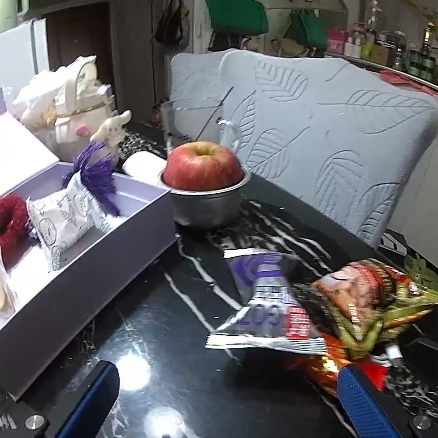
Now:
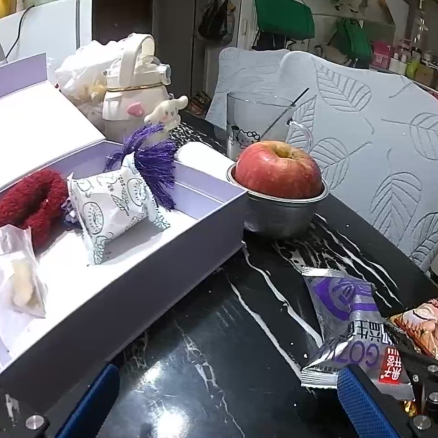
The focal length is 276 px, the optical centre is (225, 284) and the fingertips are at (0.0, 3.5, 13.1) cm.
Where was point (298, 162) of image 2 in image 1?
[213, 157]
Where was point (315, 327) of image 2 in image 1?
[239, 301]
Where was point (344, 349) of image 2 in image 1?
[246, 312]
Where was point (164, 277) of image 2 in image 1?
[102, 272]
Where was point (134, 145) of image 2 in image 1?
[82, 164]
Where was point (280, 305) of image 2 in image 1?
[207, 285]
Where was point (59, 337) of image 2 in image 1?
[20, 324]
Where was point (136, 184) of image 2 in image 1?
[81, 198]
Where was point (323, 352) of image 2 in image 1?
[231, 318]
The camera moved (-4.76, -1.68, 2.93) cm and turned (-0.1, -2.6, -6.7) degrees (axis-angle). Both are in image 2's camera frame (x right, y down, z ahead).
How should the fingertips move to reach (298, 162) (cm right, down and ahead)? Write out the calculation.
In image 1: (213, 157)
Lens distortion: too large to triangulate
Estimated depth ~ 21.0 cm
Right of the camera ~ 6.1 cm
Down from the camera ~ -10.3 cm
From the fingertips = (right, down, depth) - fingertips = (6.1, -10.3, 21.0) - (0.0, 3.5, 13.1) = (6.1, -13.8, 7.9) cm
Would the fingertips close on that exact spot? no
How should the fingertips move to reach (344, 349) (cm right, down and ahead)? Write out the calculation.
In image 1: (246, 312)
Lens distortion: too large to triangulate
Estimated depth ~ 13.5 cm
Right of the camera ~ 6.4 cm
Down from the camera ~ 3.4 cm
From the fingertips = (right, down, depth) - fingertips = (6.4, 3.4, 13.5) - (0.0, 3.5, 13.1) = (6.4, -0.1, 0.4) cm
Would the fingertips close on that exact spot? no
